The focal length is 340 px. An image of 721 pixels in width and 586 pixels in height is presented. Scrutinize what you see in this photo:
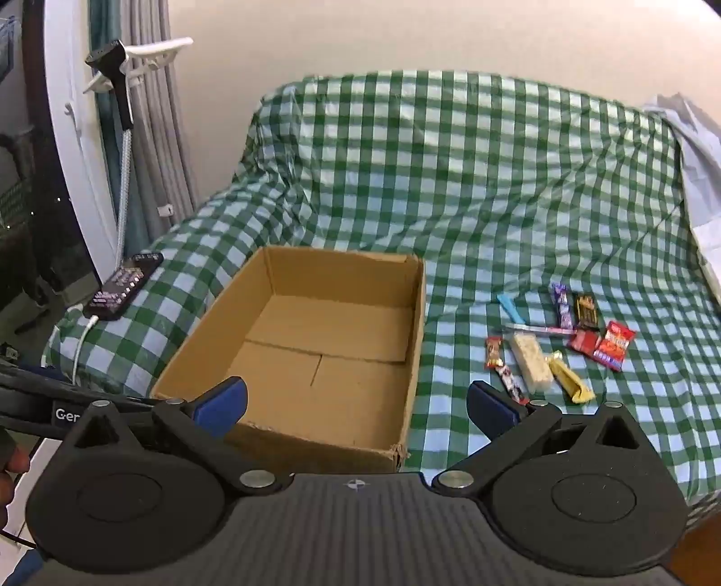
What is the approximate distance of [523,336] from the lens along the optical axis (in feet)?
1.630

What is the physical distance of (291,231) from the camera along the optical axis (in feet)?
2.448

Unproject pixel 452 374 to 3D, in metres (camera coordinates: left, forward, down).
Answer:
(-0.141, 0.477, 0.108)

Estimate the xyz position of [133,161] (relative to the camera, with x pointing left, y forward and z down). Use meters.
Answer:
(0.603, 0.701, -0.376)

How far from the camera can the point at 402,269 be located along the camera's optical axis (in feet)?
1.700

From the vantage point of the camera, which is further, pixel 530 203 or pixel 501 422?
pixel 530 203

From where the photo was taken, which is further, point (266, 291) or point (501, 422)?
point (266, 291)

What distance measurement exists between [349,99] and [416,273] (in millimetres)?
468

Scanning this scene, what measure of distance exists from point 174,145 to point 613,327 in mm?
1280

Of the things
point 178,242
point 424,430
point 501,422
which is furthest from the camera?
point 178,242

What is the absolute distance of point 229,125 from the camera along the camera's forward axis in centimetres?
90.7

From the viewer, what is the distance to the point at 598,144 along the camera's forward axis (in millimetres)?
577

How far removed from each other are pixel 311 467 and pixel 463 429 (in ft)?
0.685

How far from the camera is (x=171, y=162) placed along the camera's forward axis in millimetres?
896

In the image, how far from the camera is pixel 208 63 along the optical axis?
782 mm

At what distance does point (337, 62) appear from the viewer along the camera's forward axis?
29.17 inches

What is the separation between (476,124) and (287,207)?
471 mm

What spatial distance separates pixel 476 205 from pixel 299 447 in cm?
59.6

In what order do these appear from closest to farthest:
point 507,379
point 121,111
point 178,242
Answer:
point 507,379 → point 178,242 → point 121,111

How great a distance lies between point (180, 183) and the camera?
96.3 cm

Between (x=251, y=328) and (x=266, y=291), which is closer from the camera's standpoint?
(x=251, y=328)

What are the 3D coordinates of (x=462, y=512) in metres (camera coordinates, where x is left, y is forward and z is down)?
(-0.018, 0.047, 0.035)

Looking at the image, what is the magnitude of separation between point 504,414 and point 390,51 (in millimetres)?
910
